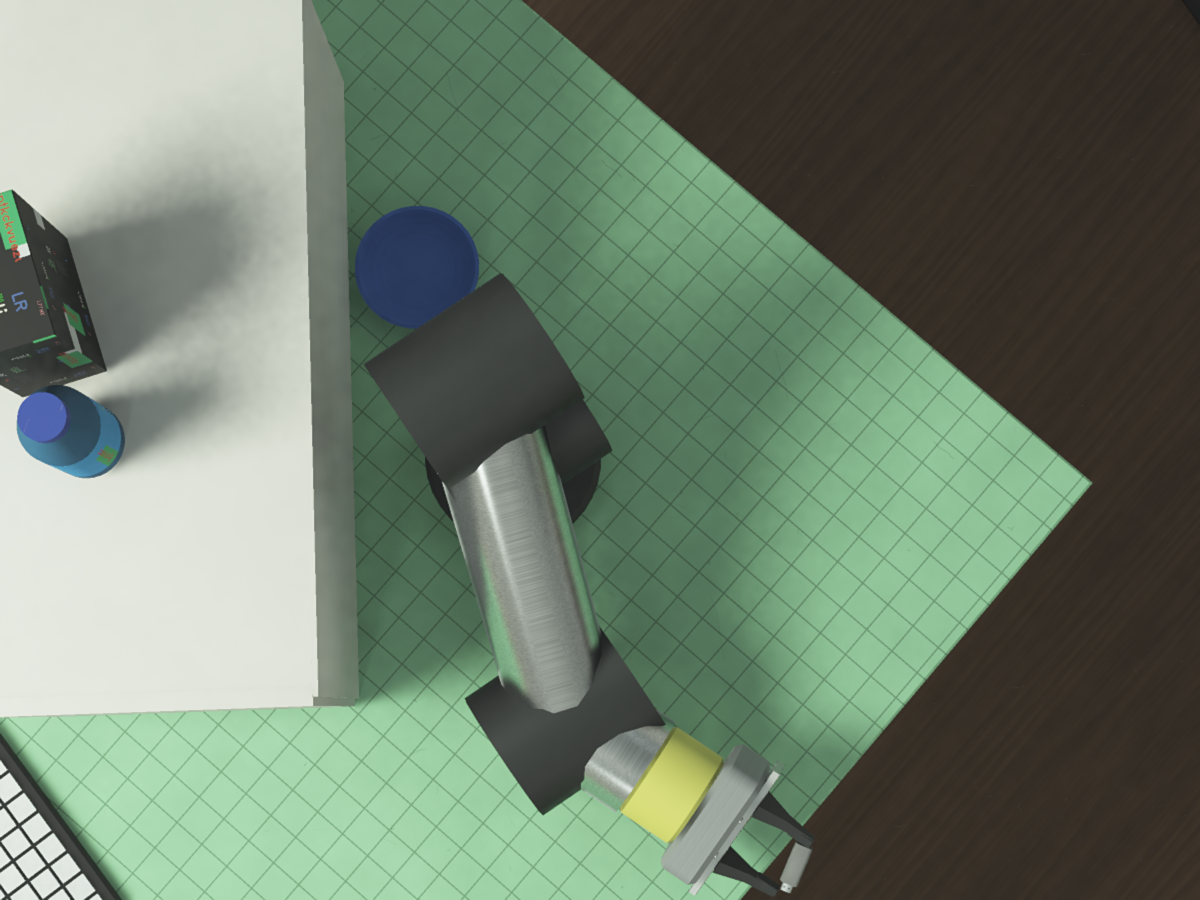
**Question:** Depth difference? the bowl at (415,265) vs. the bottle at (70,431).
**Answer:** Approximately 42 cm

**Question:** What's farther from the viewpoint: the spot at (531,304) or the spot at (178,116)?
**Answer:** The spot at (531,304)

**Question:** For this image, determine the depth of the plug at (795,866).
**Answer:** Approximately 184 cm

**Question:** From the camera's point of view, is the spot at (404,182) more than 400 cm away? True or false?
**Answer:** False

